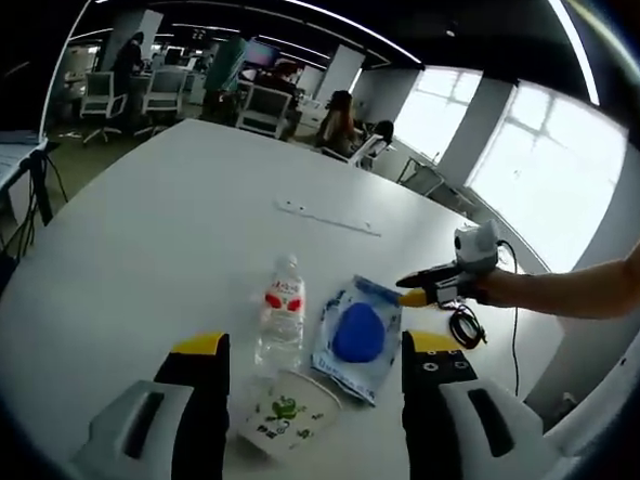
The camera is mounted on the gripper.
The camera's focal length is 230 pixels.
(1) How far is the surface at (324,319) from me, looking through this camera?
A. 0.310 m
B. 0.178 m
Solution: A
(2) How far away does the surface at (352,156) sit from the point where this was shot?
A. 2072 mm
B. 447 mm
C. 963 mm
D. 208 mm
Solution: A
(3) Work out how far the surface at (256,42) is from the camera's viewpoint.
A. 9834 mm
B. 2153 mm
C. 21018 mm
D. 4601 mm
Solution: B
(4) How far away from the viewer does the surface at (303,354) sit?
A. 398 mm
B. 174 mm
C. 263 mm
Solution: C
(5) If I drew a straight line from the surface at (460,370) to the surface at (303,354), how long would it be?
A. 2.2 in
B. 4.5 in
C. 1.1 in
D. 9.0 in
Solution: D
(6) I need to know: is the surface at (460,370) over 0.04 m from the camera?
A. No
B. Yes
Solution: B
